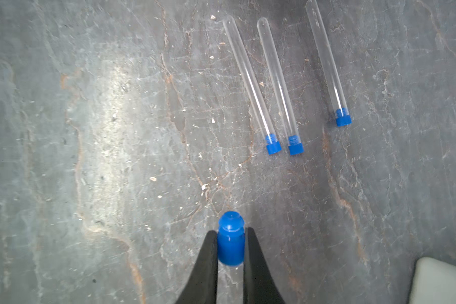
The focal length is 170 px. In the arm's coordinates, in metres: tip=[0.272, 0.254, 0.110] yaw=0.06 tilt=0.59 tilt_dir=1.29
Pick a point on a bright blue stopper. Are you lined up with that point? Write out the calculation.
Bright blue stopper: pixel (230, 241)
Going straight down, the gripper lands at: (227, 244)
Error right in the picture ≈ -0.001 m
Error up in the picture ≈ 0.005 m
Picture right, in the arm's axes = (cos(yaw), sin(yaw)) = (cos(0.06), sin(0.06)) = (0.998, 0.060)
Picture up, in the arm's axes = (-sin(yaw), cos(yaw)) = (-0.060, 0.998)
Move = error right × picture right + error up × picture up = -0.001 × (0.998, 0.060) + 0.005 × (-0.060, 0.998) = (-0.001, 0.005) m
Goal = tip + move = (0.272, 0.254) + (-0.001, 0.005) = (0.271, 0.259) m
Length of the move = √((-0.001)² + 0.005²) = 0.005 m
Lined up (within 0.02 m)? 0.005 < 0.02, so yes
